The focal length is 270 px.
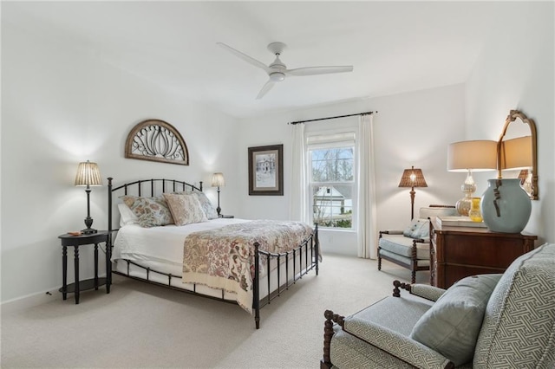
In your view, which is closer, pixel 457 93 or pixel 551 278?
pixel 551 278

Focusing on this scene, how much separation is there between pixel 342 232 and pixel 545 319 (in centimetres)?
423

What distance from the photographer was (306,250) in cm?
360

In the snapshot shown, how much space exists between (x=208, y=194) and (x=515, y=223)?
444 centimetres

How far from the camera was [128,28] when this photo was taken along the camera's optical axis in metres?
2.67

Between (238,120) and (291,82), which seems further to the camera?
(238,120)

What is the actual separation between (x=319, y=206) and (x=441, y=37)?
3.32m

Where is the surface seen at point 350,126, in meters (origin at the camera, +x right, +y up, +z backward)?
(1.34, 1.05, -4.92)

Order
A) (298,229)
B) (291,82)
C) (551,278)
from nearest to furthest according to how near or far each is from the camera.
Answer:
(551,278) < (298,229) < (291,82)

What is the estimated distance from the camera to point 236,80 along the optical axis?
12.9 feet

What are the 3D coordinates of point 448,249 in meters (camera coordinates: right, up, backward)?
(1.22, -0.47, -1.92)

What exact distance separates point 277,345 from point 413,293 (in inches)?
44.4

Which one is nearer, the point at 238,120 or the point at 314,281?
the point at 314,281

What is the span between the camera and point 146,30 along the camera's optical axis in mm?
2699

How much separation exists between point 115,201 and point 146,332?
6.38 ft

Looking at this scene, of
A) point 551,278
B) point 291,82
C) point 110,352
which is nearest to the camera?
point 551,278

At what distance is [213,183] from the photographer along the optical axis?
5.00m

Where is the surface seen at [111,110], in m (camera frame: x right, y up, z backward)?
(-2.20, 0.98, -3.57)

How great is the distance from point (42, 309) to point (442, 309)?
11.6 ft

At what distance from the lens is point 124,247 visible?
325 centimetres

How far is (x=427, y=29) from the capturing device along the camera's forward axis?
270cm

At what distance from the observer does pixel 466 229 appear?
1927 millimetres

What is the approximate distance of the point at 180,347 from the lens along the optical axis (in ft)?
6.88
